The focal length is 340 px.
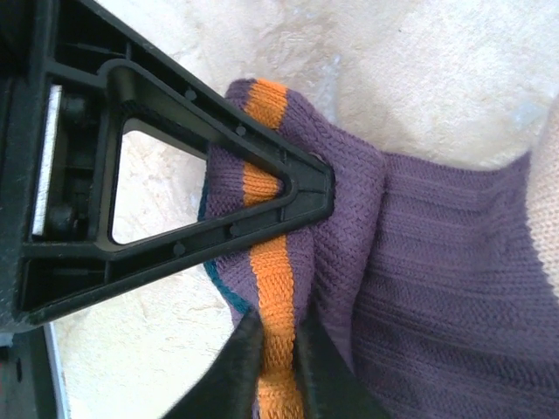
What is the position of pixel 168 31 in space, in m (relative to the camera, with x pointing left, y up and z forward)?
(0.070, 0.112, 0.218)

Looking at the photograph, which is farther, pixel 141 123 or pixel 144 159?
pixel 144 159

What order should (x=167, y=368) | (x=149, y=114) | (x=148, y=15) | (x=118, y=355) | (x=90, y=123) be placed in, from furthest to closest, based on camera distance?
(x=148, y=15) → (x=118, y=355) → (x=167, y=368) → (x=149, y=114) → (x=90, y=123)

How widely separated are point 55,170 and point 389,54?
0.377 feet

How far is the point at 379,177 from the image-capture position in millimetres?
99

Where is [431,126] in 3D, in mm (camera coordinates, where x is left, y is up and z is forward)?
(-50, 27, 112)

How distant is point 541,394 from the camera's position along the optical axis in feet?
0.261

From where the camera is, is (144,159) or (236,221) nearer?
(236,221)

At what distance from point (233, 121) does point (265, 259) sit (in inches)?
1.42

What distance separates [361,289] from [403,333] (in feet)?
0.055

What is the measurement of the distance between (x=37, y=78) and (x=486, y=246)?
10.7cm

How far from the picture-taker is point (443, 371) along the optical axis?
9.1 cm

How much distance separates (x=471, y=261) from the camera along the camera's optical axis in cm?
9.2

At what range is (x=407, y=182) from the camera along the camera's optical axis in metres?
0.105

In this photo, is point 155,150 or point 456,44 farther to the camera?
point 155,150

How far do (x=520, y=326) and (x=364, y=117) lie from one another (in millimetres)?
81

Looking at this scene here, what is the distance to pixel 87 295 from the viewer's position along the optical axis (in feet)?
0.212

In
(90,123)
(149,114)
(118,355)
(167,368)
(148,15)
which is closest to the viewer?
(90,123)

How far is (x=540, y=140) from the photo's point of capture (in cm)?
9.1

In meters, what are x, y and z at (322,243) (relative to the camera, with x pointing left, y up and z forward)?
(-0.013, -0.010, 0.097)

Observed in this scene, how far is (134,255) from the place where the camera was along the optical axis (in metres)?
0.070

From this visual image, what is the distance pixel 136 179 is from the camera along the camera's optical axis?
20.3 cm

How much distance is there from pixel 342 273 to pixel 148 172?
144mm
